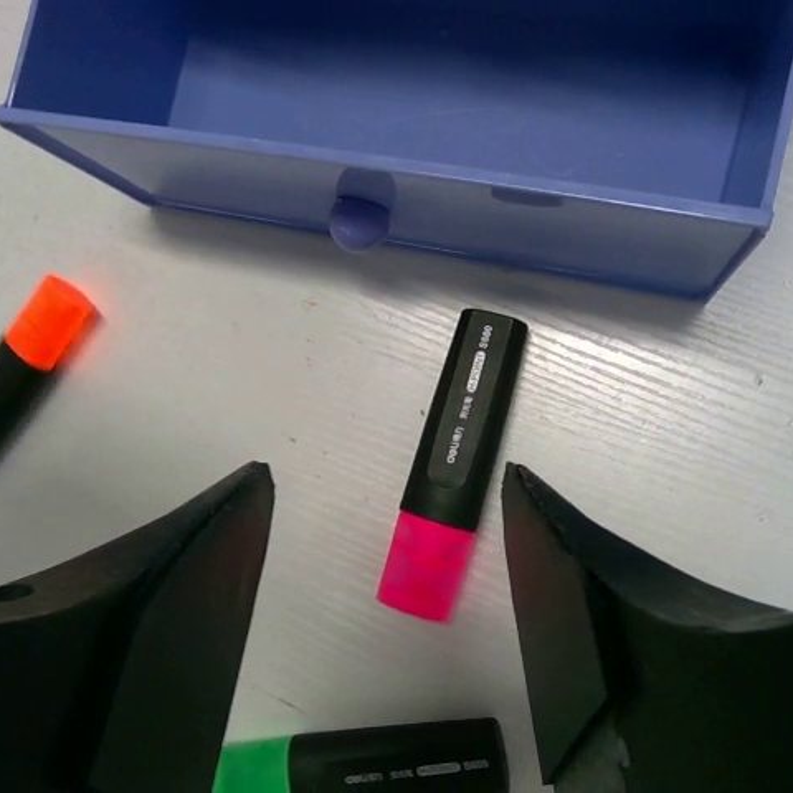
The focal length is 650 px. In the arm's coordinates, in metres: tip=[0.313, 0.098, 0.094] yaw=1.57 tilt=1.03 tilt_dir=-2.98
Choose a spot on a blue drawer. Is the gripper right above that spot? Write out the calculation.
Blue drawer: pixel (590, 139)
Where the gripper would land: (447, 480)
Gap right in the image ≈ 0.049 m
Gap up in the image ≈ 0.118 m
Image right, in the arm's axes = (cos(yaw), sin(yaw)) = (cos(1.57), sin(1.57)) = (0.001, 1.000)
Image up, in the arm's axes = (-sin(yaw), cos(yaw)) = (-1.000, 0.001)
Move = gap right × image right + gap up × image up = 0.049 × (0.001, 1.000) + 0.118 × (-1.000, 0.001) = (-0.118, 0.049) m
Goal = tip + move = (0.313, 0.098) + (-0.118, 0.049) = (0.195, 0.147) m
Distance to move = √((-0.118)² + 0.049²) = 0.128 m
Lined up (within 0.02 m)? 0.128 ≥ 0.02, so no
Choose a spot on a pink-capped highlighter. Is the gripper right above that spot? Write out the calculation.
Pink-capped highlighter: pixel (433, 544)
Where the gripper would land: (447, 480)
Gap right in the image ≈ -0.004 m
Gap up in the image ≈ -0.021 m
Image right, in the arm's axes = (cos(yaw), sin(yaw)) = (cos(1.57), sin(1.57)) = (0.001, 1.000)
Image up, in the arm's axes = (-sin(yaw), cos(yaw)) = (-1.000, 0.001)
Move = gap right × image right + gap up × image up = -0.004 × (0.001, 1.000) + (-0.021) × (-1.000, 0.001) = (0.021, -0.004) m
Goal = tip + move = (0.313, 0.098) + (0.021, -0.004) = (0.334, 0.094) m
Distance to move = √(0.021² + (-0.004)²) = 0.021 m
Lined up (within 0.02 m)? 0.021 ≥ 0.02, so no
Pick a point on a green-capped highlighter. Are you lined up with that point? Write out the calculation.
Green-capped highlighter: pixel (436, 755)
Where the gripper would land: (447, 480)
Gap right in the image ≈ -0.004 m
Gap up in the image ≈ -0.089 m
Image right, in the arm's axes = (cos(yaw), sin(yaw)) = (cos(1.57), sin(1.57)) = (0.001, 1.000)
Image up, in the arm's axes = (-sin(yaw), cos(yaw)) = (-1.000, 0.001)
Move = gap right × image right + gap up × image up = -0.004 × (0.001, 1.000) + (-0.089) × (-1.000, 0.001) = (0.089, -0.004) m
Goal = tip + move = (0.313, 0.098) + (0.089, -0.004) = (0.402, 0.094) m
Distance to move = √(0.089² + (-0.004)²) = 0.089 m
Lined up (within 0.02 m)? 0.089 ≥ 0.02, so no
